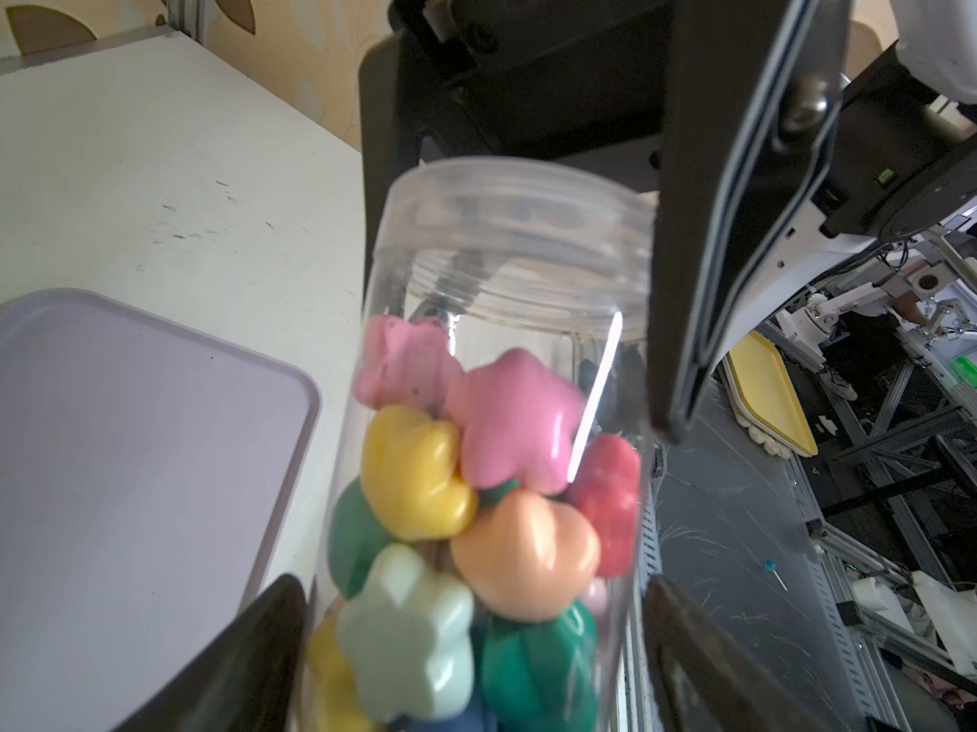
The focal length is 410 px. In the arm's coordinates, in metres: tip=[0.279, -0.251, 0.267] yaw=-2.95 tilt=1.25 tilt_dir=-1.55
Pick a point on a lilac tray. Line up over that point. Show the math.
Lilac tray: at (101, 443)
Where the gripper would land: (293, 703)
Gap right in the picture ≈ -0.165 m
Gap up in the picture ≈ 0.126 m
Picture right, in the arm's axes = (cos(yaw), sin(yaw)) = (cos(-2.95), sin(-2.95)) = (-0.982, -0.190)
Picture up, in the arm's axes = (-sin(yaw), cos(yaw)) = (0.190, -0.982)
Move = gap right · picture right + gap up · picture up = -0.165 · (-0.982, -0.190) + 0.126 · (0.190, -0.982) = (0.186, -0.092) m
Goal = tip + move = (0.279, -0.251) + (0.186, -0.092) = (0.465, -0.343) m
Distance to move = √(0.186² + (-0.092)²) = 0.208 m
Lined up to begin with (within 0.02 m)? 0.208 ≥ 0.02, so no
